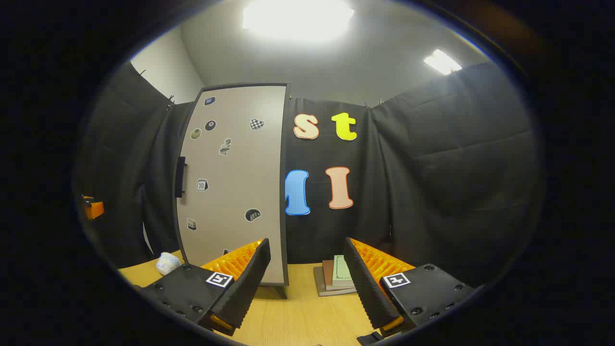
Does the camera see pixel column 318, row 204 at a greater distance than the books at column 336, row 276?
yes
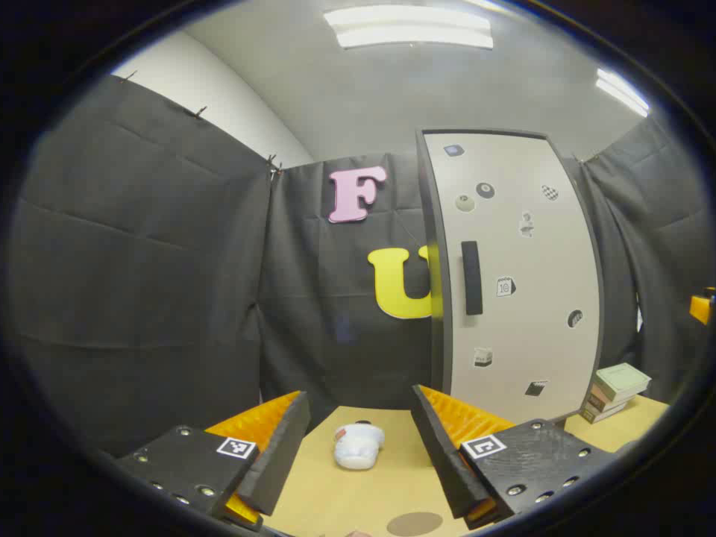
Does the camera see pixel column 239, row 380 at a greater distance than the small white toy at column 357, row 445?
yes
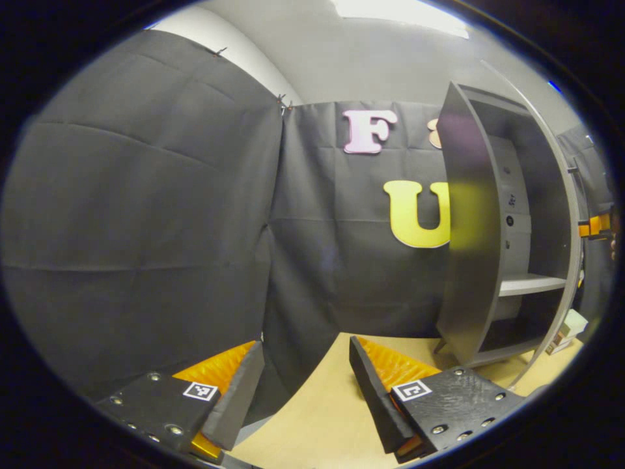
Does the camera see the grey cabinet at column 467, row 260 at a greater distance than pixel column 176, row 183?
no
